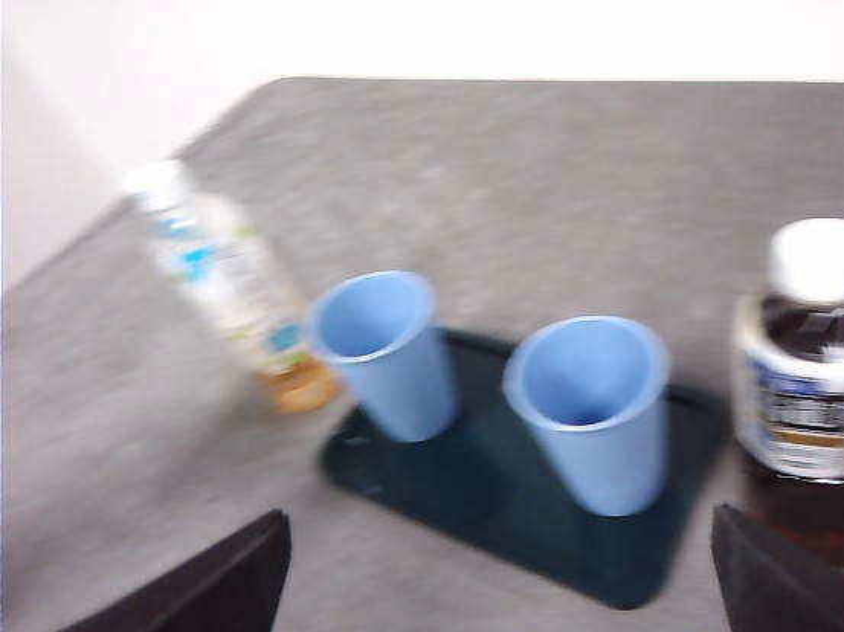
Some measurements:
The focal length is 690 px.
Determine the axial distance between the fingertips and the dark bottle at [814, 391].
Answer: Close to 14.3 cm.
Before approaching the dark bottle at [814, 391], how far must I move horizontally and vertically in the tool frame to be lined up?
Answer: Move 12.2 cm to the right and 3.5 cm down.
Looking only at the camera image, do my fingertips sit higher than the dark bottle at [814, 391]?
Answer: No.
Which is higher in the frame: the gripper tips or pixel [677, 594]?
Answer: The gripper tips are higher in the frame.
